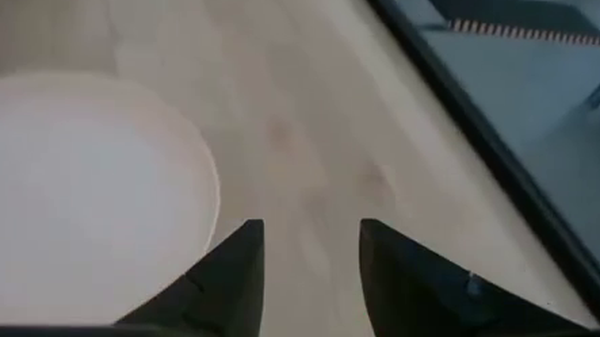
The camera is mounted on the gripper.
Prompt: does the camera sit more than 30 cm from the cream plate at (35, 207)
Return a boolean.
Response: false

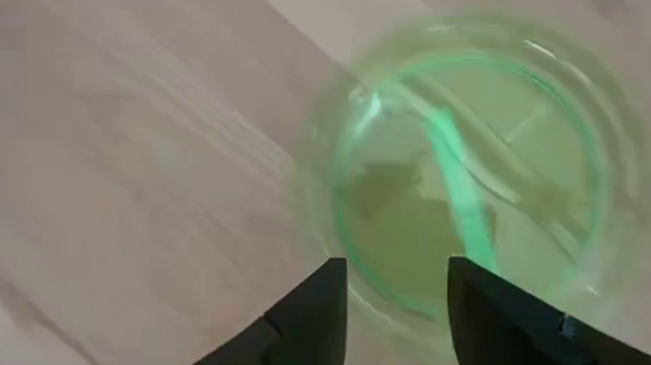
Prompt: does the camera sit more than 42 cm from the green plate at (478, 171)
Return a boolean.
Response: false

